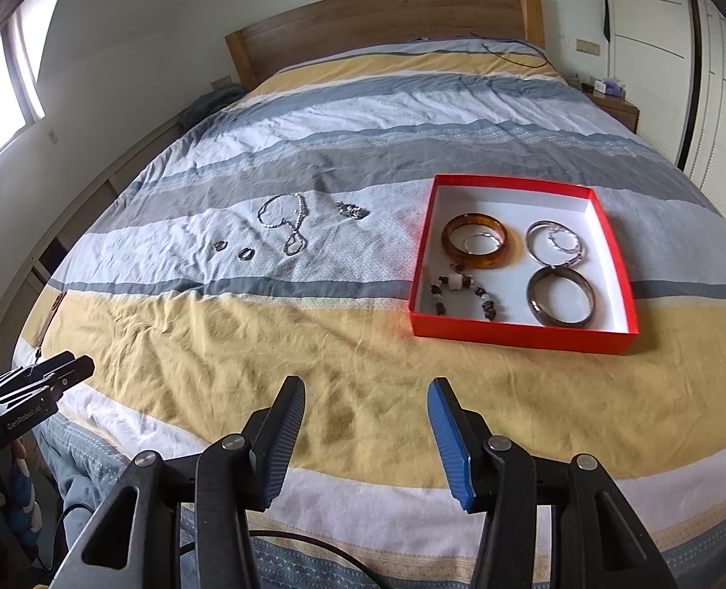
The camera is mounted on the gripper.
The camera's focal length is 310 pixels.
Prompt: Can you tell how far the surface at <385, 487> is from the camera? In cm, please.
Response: 18.2 centimetres

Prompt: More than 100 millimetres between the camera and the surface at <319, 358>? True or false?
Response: true

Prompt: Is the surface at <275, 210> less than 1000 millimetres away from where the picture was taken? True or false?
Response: true

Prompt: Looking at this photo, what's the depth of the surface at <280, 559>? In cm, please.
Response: 15.5 centimetres

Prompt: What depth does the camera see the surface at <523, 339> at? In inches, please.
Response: 8.6 inches

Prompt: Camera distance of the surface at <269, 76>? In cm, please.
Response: 150.6 centimetres

